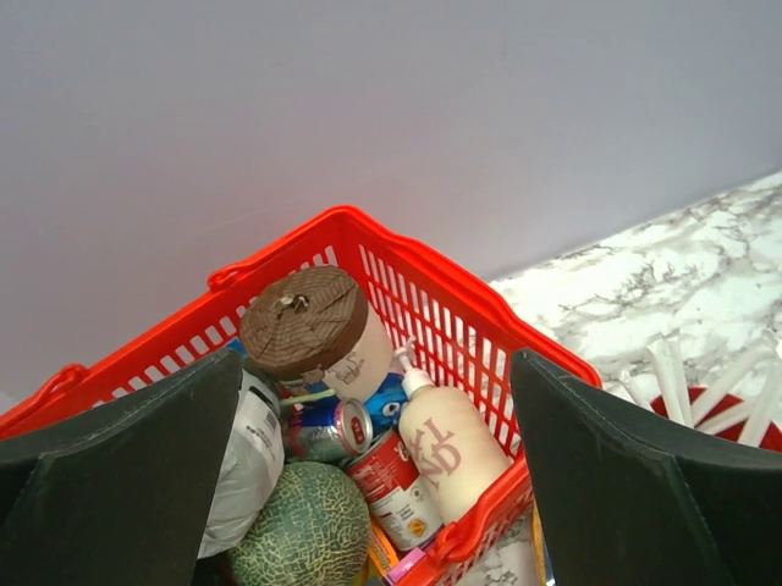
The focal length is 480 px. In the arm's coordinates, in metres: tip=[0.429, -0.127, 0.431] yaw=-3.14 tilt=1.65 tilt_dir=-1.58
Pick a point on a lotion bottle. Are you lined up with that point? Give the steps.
Lotion bottle: at (446, 452)
Going straight down, the gripper lands at: (432, 537)
Gap right in the picture ≈ 0.006 m
Gap up in the picture ≈ 0.103 m
Picture right, in the arm's axes = (cos(yaw), sin(yaw)) = (cos(-3.14), sin(-3.14)) = (-1.000, -0.002)
Picture up, in the arm's axes = (-sin(yaw), cos(yaw)) = (0.002, -1.000)
Move = gap right × picture right + gap up × picture up = 0.006 × (-1.000, -0.002) + 0.103 × (0.002, -1.000) = (-0.006, -0.103) m
Target = tip + move = (0.429, -0.127) + (-0.006, -0.103) = (0.423, -0.230) m
Distance to move = √((-0.006)² + (-0.103)²) = 0.103 m
Lined up (within 0.02 m)? 0.103 ≥ 0.02, so no
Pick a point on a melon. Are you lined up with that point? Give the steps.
Melon: at (301, 531)
Going straight down, the gripper lands at: (432, 537)
Gap right in the picture ≈ -0.107 m
Gap up in the picture ≈ 0.034 m
Picture right, in the arm's axes = (cos(yaw), sin(yaw)) = (cos(-3.14), sin(-3.14)) = (-1.000, -0.002)
Picture up, in the arm's axes = (-sin(yaw), cos(yaw)) = (0.002, -1.000)
Move = gap right × picture right + gap up × picture up = -0.107 × (-1.000, -0.002) + 0.034 × (0.002, -1.000) = (0.107, -0.034) m
Target = tip + move = (0.429, -0.127) + (0.107, -0.034) = (0.536, -0.161) m
Distance to move = √(0.107² + (-0.034)²) = 0.112 m
Lined up (within 0.02 m)? 0.112 ≥ 0.02, so no
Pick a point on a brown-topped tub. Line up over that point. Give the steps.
Brown-topped tub: at (306, 324)
Going straight down, the gripper lands at: (432, 537)
Gap right in the picture ≈ -0.100 m
Gap up in the picture ≈ 0.179 m
Picture right, in the arm's axes = (cos(yaw), sin(yaw)) = (cos(-3.14), sin(-3.14)) = (-1.000, -0.002)
Picture up, in the arm's axes = (-sin(yaw), cos(yaw)) = (0.002, -1.000)
Move = gap right × picture right + gap up × picture up = -0.100 × (-1.000, -0.002) + 0.179 × (0.002, -1.000) = (0.100, -0.179) m
Target = tip + move = (0.429, -0.127) + (0.100, -0.179) = (0.529, -0.306) m
Distance to move = √(0.100² + (-0.179)²) = 0.205 m
Lined up before moving (within 0.02 m)? 0.205 ≥ 0.02, so no
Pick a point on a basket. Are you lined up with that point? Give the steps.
Basket: at (416, 263)
Going straight down, the gripper lands at: (432, 537)
Gap right in the picture ≈ -0.002 m
Gap up in the picture ≈ 0.229 m
Picture right, in the arm's axes = (cos(yaw), sin(yaw)) = (cos(-3.14), sin(-3.14)) = (-1.000, -0.002)
Picture up, in the arm's axes = (-sin(yaw), cos(yaw)) = (0.002, -1.000)
Move = gap right × picture right + gap up × picture up = -0.002 × (-1.000, -0.002) + 0.229 × (0.002, -1.000) = (0.002, -0.229) m
Target = tip + move = (0.429, -0.127) + (0.002, -0.229) = (0.431, -0.356) m
Distance to move = √(0.002² + (-0.229)²) = 0.229 m
Lined up (within 0.02 m)? 0.229 ≥ 0.02, so no
